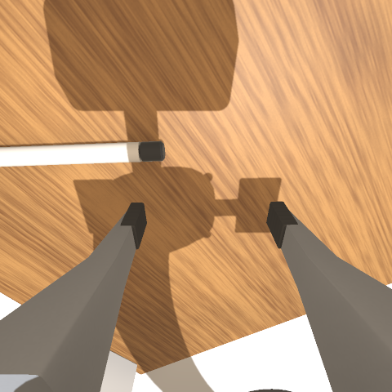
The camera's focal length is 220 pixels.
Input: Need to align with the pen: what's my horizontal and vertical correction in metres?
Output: left by 0.069 meters, up by 0.028 meters
